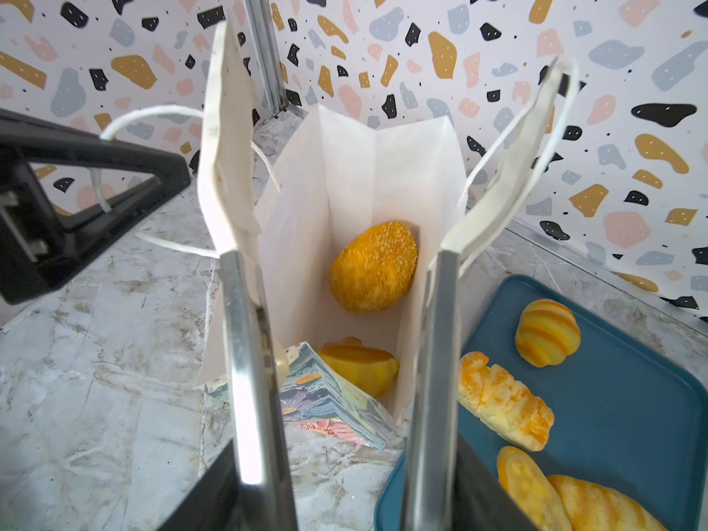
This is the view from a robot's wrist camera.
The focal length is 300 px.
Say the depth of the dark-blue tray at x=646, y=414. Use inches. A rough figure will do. 15 inches
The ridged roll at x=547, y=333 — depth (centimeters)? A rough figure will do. 38 centimeters
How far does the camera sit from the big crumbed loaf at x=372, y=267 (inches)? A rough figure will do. 12 inches
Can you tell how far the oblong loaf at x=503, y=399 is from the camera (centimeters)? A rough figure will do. 34 centimeters
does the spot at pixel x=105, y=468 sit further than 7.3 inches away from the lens Yes
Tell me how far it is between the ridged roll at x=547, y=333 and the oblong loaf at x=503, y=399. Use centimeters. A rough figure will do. 11 centimeters
